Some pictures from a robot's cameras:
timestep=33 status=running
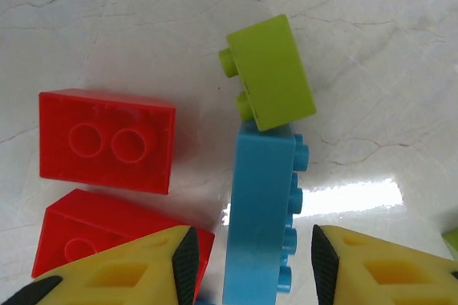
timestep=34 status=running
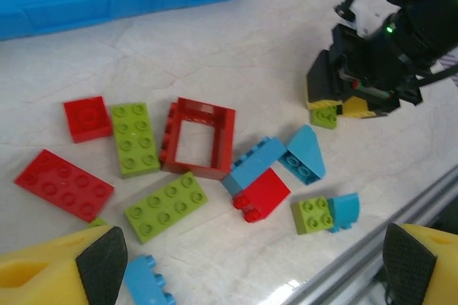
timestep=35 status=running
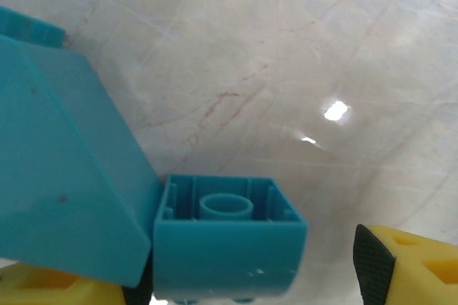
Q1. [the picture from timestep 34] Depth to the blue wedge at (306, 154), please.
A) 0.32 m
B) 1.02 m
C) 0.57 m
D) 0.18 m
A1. A)

